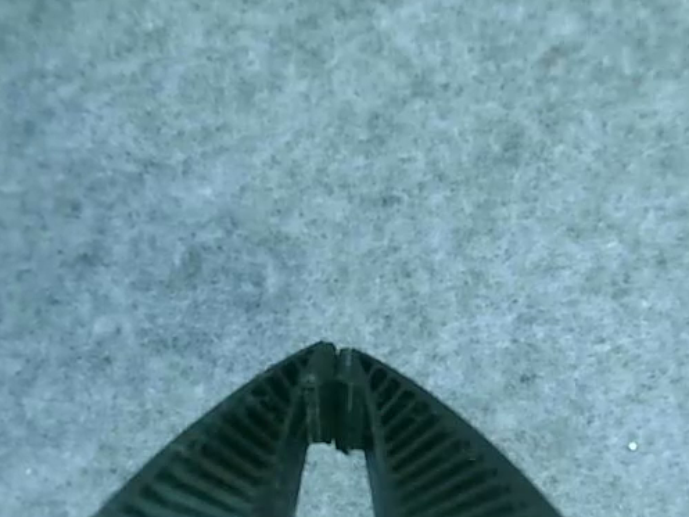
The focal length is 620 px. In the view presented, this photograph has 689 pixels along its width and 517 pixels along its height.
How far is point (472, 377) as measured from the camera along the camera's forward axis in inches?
5.95

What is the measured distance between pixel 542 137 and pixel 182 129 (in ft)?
0.268

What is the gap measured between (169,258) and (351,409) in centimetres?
6.3

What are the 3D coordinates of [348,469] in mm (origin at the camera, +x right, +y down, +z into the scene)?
(1, 53, 159)

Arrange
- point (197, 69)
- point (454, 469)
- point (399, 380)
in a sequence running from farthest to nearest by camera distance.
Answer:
point (197, 69) → point (399, 380) → point (454, 469)

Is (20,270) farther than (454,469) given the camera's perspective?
Yes

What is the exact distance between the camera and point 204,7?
0.139 meters

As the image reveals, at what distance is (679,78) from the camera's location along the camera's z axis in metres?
0.134

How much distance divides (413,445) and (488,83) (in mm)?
81

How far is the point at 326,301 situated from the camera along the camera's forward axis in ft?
0.490

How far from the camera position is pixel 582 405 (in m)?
0.150

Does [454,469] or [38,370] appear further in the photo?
[38,370]

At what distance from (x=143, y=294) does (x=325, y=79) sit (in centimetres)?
6.7

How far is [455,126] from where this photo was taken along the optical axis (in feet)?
0.457

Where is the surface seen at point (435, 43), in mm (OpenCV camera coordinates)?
(20, -47, 136)

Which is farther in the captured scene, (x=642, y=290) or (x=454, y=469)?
(x=642, y=290)

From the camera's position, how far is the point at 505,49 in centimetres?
13.5

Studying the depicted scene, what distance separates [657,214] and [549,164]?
28 mm

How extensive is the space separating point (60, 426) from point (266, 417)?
0.276 feet

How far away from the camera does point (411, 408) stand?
0.106 metres

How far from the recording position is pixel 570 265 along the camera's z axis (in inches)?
5.66

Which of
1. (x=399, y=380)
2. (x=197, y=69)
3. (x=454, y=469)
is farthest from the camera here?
(x=197, y=69)

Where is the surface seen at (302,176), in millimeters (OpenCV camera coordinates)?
(-10, -19, 144)
